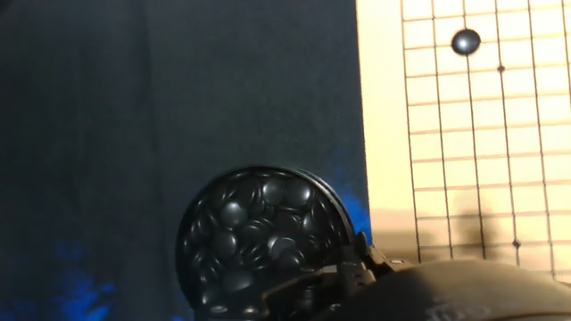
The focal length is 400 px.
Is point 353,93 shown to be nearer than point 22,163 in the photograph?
Yes

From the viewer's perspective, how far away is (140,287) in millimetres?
351

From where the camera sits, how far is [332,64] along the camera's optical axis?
331mm

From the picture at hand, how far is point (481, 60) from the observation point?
314 mm

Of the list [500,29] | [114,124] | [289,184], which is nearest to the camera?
[289,184]

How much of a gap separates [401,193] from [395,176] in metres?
0.01

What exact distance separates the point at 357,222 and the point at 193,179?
0.468 ft

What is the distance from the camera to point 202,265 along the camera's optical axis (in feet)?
0.98

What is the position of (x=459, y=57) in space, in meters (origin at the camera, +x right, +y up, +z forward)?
(0.131, 0.082, 0.317)

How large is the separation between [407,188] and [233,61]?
0.18 metres

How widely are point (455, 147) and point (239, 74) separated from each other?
184mm

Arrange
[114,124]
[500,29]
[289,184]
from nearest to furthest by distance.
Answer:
[289,184]
[500,29]
[114,124]

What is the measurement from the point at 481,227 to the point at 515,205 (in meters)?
0.03

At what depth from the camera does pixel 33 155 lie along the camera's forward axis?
367 mm

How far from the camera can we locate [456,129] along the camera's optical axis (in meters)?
0.32

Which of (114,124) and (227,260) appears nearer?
(227,260)

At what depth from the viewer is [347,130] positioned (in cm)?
32.7

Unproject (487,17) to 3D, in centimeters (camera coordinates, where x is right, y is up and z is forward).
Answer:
(15.3, 11.3, 31.5)

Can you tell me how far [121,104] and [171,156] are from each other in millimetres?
65

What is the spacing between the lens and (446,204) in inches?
12.39

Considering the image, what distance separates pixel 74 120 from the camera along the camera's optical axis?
0.36 m

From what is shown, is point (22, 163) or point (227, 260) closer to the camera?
point (227, 260)

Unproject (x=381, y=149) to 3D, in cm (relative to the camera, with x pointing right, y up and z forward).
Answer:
(7.2, 1.0, 32.3)
